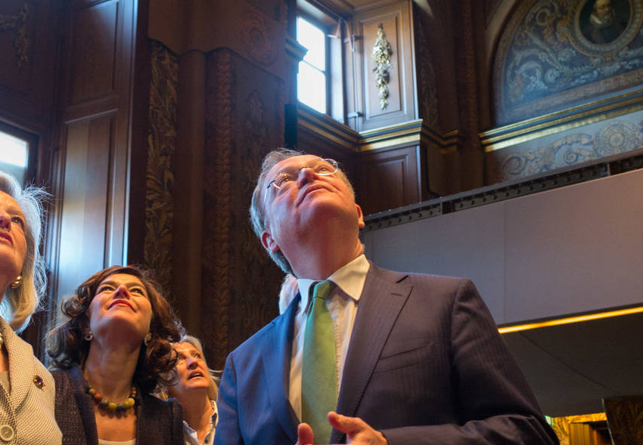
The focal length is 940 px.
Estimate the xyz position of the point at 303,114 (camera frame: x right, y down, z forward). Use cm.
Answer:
(-20, -109, 959)

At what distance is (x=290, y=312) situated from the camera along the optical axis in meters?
1.68

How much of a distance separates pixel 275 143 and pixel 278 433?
22.0ft

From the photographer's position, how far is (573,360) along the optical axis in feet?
27.7

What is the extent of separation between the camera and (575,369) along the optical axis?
28.3 feet

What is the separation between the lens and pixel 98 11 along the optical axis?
24.0 feet

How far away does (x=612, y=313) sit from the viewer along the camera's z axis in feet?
25.1

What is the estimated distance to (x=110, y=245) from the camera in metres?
6.64

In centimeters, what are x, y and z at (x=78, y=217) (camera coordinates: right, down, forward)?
(-181, -4, 683)

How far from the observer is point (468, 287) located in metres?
1.56

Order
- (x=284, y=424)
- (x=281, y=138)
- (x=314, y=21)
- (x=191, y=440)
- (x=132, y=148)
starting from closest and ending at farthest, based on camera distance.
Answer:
(x=284, y=424) → (x=191, y=440) → (x=132, y=148) → (x=281, y=138) → (x=314, y=21)

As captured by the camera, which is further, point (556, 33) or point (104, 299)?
point (556, 33)

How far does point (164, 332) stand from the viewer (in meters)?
2.35

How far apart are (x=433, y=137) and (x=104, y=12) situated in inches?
181

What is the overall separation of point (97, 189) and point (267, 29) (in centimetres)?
229

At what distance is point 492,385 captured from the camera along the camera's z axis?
1432 mm

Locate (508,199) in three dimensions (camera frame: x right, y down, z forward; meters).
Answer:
(1.59, -0.20, 8.52)

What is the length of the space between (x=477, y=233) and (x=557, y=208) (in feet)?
2.42

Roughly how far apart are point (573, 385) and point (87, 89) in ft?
16.9

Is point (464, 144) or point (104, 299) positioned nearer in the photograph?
point (104, 299)

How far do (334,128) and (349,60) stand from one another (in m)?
1.22

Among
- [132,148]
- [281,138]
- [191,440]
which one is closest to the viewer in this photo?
[191,440]

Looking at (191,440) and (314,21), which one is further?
(314,21)
